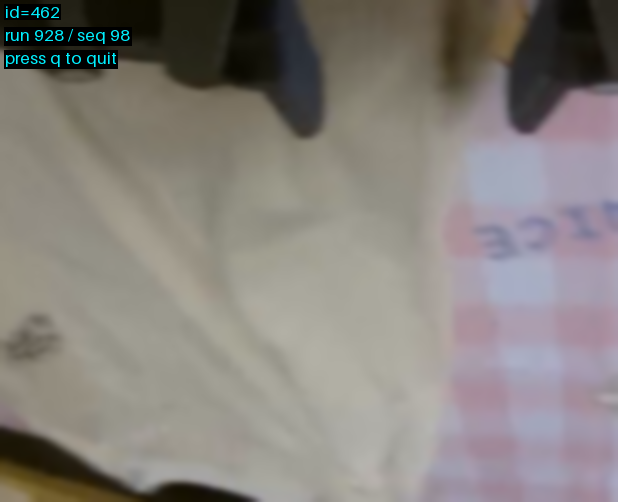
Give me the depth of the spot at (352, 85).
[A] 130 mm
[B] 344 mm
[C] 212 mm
[C]
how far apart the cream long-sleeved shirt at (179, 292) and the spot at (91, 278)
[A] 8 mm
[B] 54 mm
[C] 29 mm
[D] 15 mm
[B]
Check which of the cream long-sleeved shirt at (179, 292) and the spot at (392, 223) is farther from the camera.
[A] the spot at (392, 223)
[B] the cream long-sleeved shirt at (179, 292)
[B]
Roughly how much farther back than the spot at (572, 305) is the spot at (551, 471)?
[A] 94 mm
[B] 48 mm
[A]
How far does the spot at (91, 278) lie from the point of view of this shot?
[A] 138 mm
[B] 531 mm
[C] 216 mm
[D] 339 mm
[D]
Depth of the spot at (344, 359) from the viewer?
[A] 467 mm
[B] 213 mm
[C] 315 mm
[C]
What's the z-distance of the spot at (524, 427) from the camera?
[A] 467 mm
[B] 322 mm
[B]
